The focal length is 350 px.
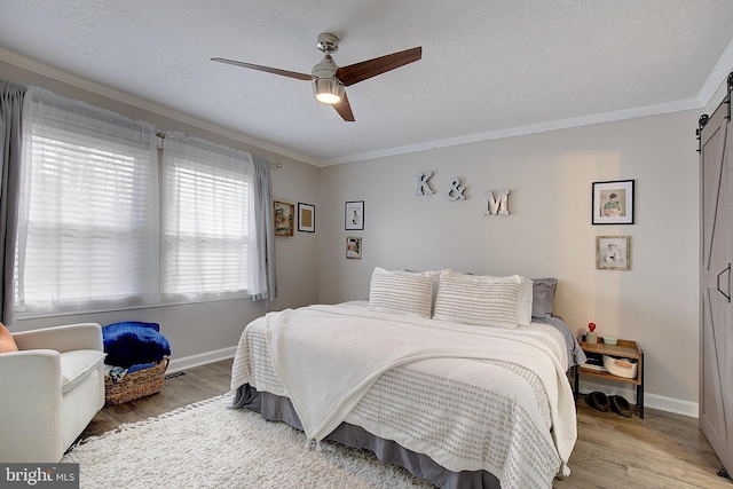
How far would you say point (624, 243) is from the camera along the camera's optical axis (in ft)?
9.57

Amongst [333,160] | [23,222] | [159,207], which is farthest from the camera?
[333,160]

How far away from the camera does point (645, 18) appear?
71.2 inches

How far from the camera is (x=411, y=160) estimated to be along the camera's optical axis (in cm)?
409

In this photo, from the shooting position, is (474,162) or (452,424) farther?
(474,162)

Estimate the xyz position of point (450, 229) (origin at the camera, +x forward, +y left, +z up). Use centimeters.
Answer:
(379, -92, 16)

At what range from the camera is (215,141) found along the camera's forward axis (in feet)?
11.9

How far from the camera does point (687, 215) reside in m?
2.71

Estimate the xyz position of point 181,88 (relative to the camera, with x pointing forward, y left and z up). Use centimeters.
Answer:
(273, 146, 123)

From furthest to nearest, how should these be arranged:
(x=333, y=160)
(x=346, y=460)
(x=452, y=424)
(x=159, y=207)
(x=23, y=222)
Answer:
(x=333, y=160), (x=159, y=207), (x=23, y=222), (x=346, y=460), (x=452, y=424)

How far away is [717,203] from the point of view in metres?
2.17

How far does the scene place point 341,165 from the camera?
4.67m

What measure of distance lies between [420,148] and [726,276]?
110 inches

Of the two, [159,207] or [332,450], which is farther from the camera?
[159,207]

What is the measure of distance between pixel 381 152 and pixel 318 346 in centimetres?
284

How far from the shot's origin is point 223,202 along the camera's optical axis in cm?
365

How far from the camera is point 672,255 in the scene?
275cm

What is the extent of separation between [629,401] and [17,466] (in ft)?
13.2

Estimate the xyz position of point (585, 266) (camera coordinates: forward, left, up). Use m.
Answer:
(3.07, -1.95, -0.19)

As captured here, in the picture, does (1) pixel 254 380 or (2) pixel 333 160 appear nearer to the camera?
(1) pixel 254 380

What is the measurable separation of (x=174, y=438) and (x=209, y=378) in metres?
1.04

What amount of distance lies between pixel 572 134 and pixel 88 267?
4.24 meters

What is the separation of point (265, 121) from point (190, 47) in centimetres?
124
